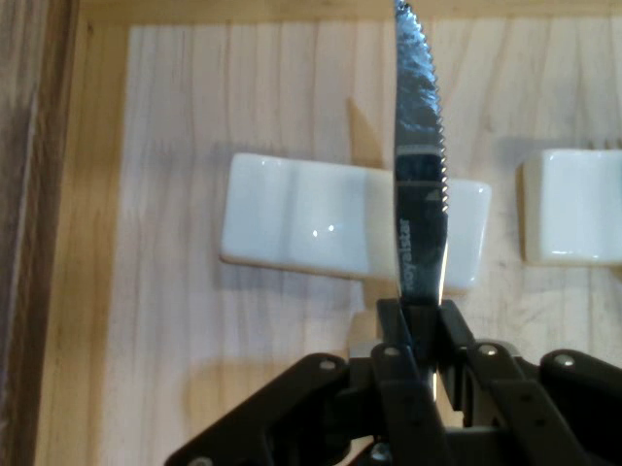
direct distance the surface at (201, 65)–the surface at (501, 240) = 153 millimeters.
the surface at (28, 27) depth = 158 millimeters.
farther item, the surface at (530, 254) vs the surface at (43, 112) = The surface at (530, 254).
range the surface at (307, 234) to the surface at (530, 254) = 89 millimeters.
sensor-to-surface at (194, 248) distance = 253 millimeters.
